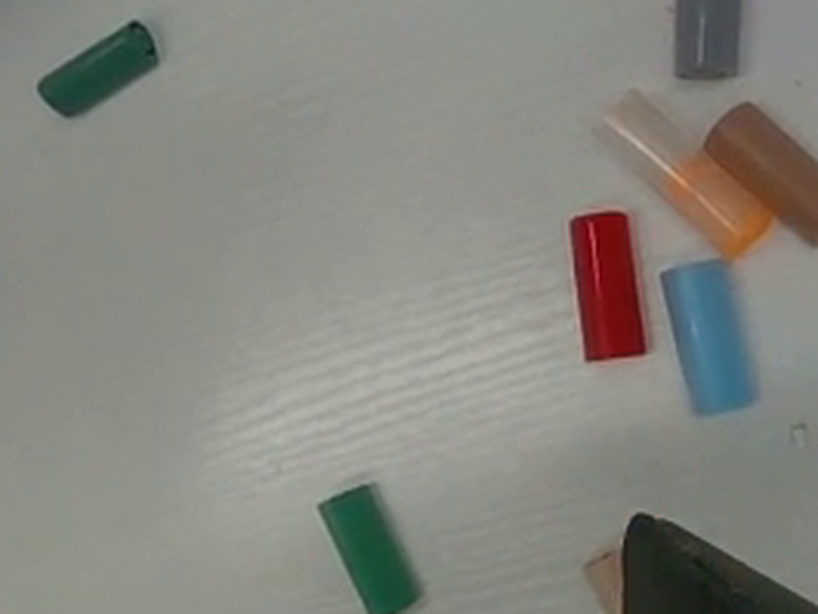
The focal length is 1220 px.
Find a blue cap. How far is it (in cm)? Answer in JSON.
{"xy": [705, 313], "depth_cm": 24.1}
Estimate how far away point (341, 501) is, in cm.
28.1
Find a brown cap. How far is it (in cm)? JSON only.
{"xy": [767, 158], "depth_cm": 23.2}
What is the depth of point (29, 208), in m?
0.326
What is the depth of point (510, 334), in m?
0.267
